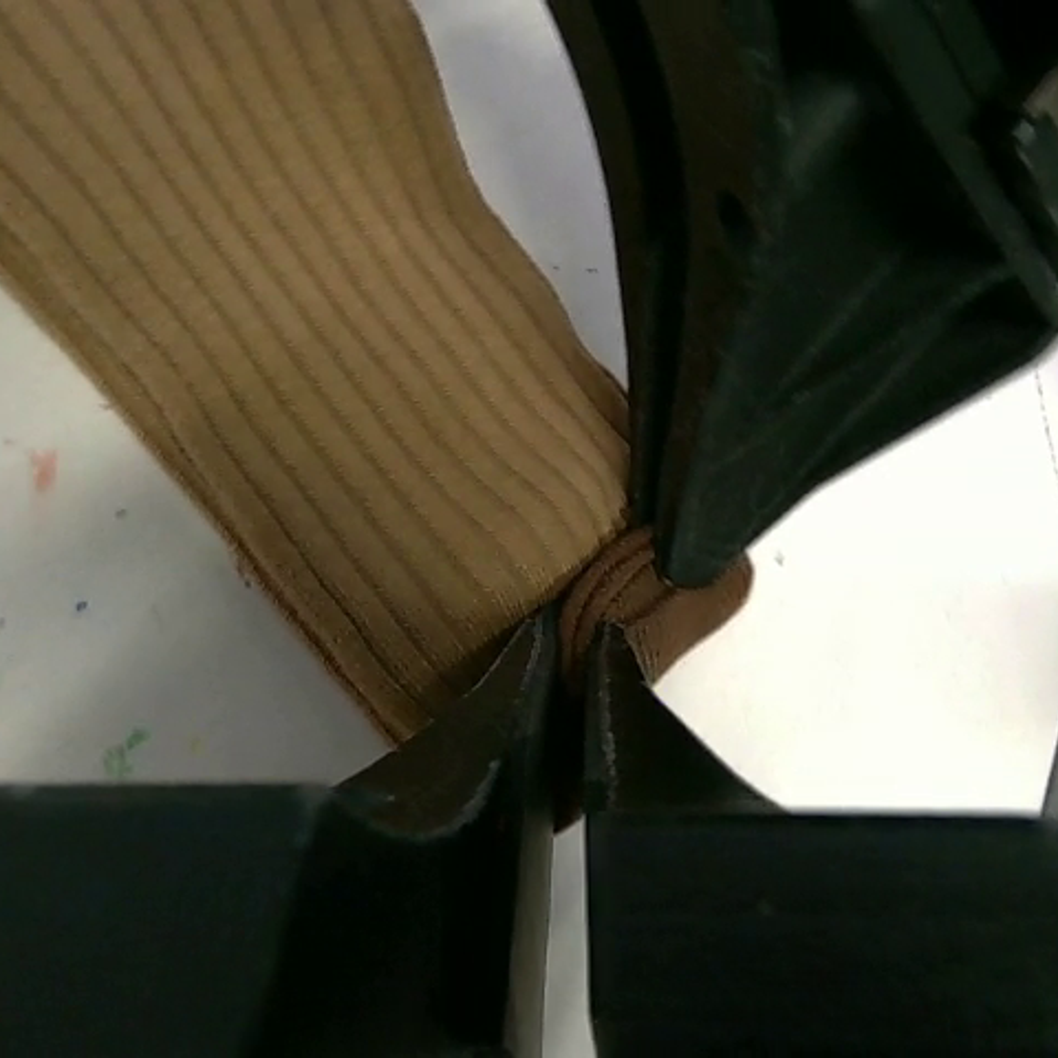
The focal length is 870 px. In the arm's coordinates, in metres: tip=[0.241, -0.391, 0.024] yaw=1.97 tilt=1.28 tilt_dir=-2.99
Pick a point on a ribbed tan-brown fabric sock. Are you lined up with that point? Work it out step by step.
Ribbed tan-brown fabric sock: pixel (221, 188)
Where the gripper would land if it went straight down: (534, 646)
Error right in the picture: about -0.067 m
Error up in the picture: about 0.063 m
Picture right, in the arm's axes = (cos(yaw), sin(yaw)) = (cos(1.97), sin(1.97)) = (-0.389, 0.921)
Picture up, in the arm's axes = (-sin(yaw), cos(yaw)) = (-0.921, -0.389)
Move = error right * picture right + error up * picture up = -0.067 * (-0.389, 0.921) + 0.063 * (-0.921, -0.389) = (-0.032, -0.086) m
Target = tip + move = (0.241, -0.391) + (-0.032, -0.086) = (0.209, -0.477) m
Length of the move = sqrt((-0.032)^2 + (-0.086)^2) = 0.092 m
Lined up (within 0.02 m)? 0.092 >= 0.02, so no
